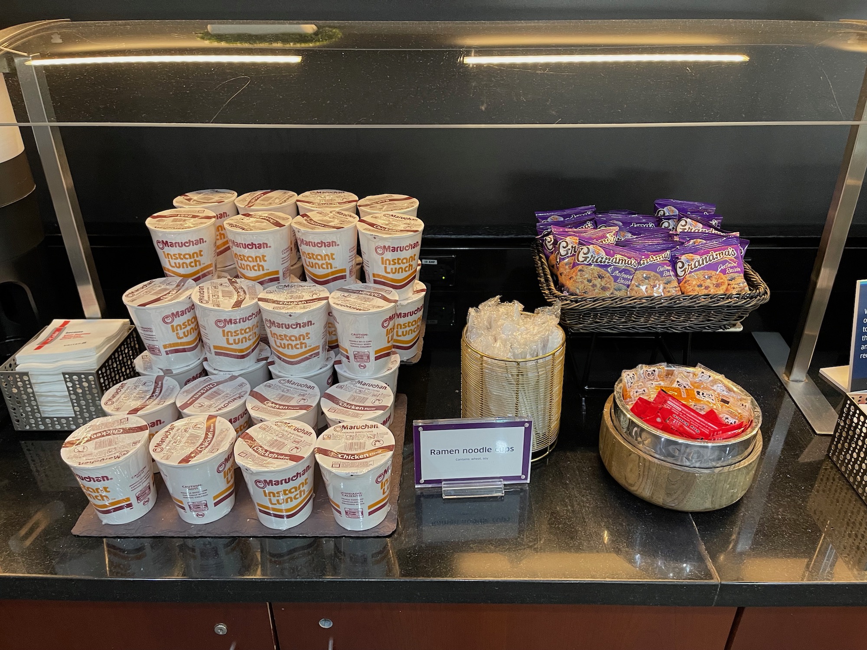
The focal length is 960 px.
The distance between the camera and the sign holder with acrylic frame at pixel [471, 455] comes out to 109cm.
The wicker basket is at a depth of 116cm.
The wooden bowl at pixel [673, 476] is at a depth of 105cm.
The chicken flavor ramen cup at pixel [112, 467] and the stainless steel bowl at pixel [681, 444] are 61cm apart.
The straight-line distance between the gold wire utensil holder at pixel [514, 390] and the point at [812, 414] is 42cm.
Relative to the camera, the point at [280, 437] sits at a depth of 104cm.
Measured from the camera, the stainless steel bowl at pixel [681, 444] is 103cm away.
